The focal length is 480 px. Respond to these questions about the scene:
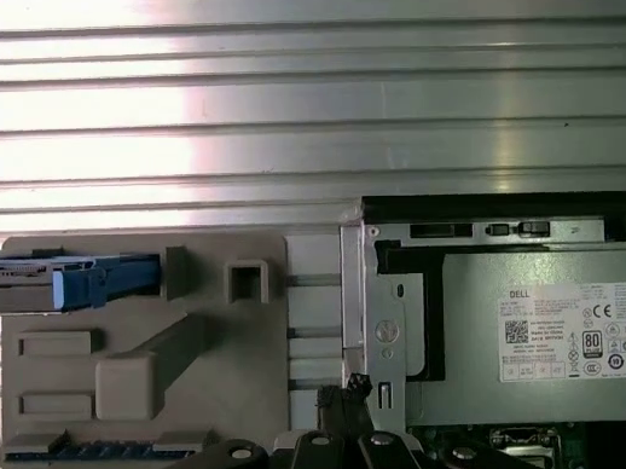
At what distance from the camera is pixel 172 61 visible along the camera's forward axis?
370 mm

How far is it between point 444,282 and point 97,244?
27.0 cm

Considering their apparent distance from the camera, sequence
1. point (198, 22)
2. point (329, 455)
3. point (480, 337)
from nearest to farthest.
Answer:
point (329, 455), point (480, 337), point (198, 22)

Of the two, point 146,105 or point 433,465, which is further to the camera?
point 146,105

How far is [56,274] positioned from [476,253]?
0.184 metres

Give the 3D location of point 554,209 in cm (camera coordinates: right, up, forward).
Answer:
(10.2, 1.1, 20.1)

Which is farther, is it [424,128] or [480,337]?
[424,128]

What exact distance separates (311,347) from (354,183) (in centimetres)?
13.1

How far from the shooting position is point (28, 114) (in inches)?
14.57

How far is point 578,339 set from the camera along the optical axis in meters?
0.213

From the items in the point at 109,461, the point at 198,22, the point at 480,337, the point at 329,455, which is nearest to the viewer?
the point at 329,455

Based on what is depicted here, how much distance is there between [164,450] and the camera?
339mm

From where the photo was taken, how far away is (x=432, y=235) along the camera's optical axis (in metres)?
0.204

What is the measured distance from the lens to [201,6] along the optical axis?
1.210 ft

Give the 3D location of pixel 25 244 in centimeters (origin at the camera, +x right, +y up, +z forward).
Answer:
(-22.0, -0.8, 36.4)

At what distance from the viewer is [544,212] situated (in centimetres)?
20.2

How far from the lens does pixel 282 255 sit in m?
0.366

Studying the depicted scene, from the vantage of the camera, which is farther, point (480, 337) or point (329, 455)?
point (480, 337)

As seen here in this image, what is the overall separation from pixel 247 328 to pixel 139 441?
116mm

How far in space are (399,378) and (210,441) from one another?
0.702ft

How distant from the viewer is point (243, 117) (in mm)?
370

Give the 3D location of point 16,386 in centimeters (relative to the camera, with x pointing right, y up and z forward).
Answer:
(-22.4, -11.5, 36.1)

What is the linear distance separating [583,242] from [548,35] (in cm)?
24.1
